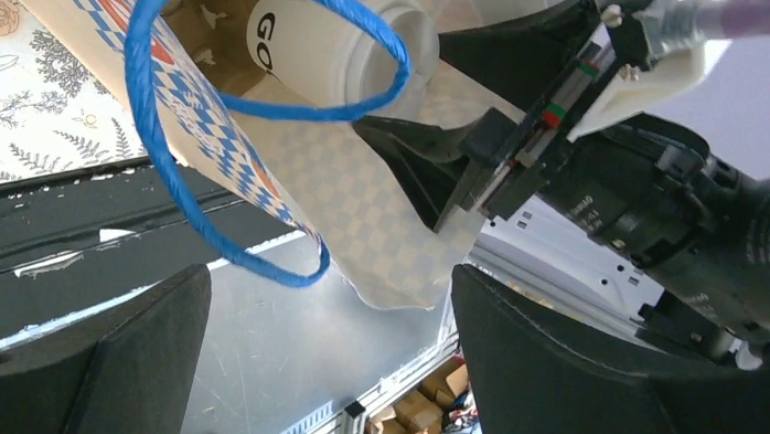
range to the white-lidded cup seen at [320, 55] from gripper tips (cm) ... 15.3
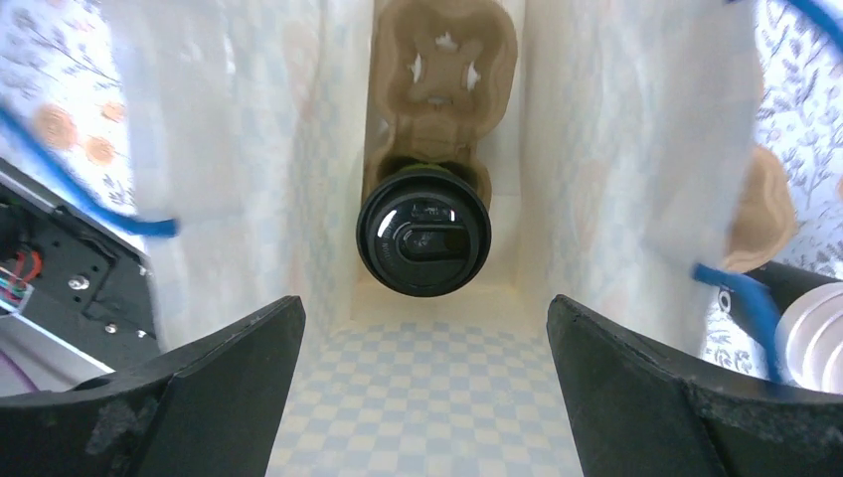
range to the black lid seen at [422, 223] from gripper tips (cm) ... 12.3
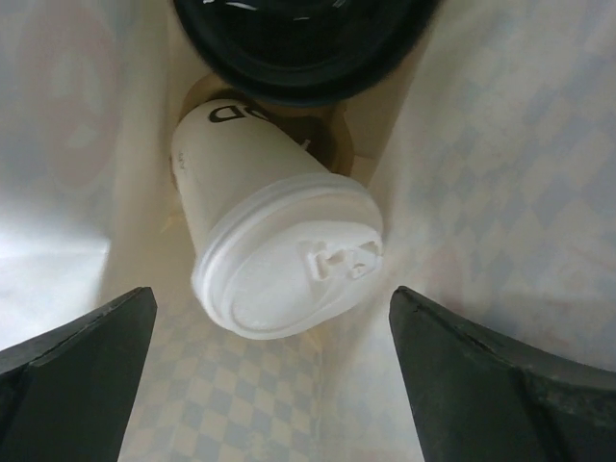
range to the white lid seen at [290, 262] from gripper tips (cm) ... 1.9
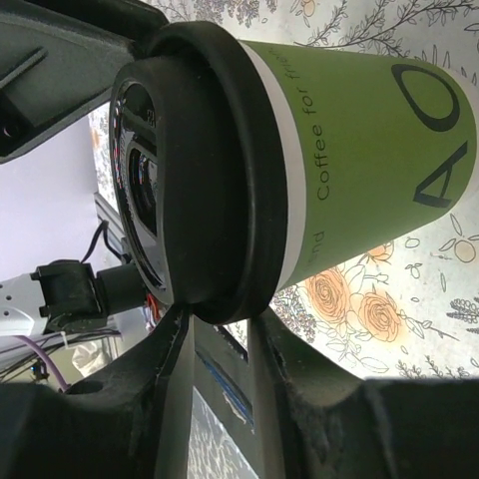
range to the green paper cup seen at [315, 147] from gripper tips (cm) ... 6.5
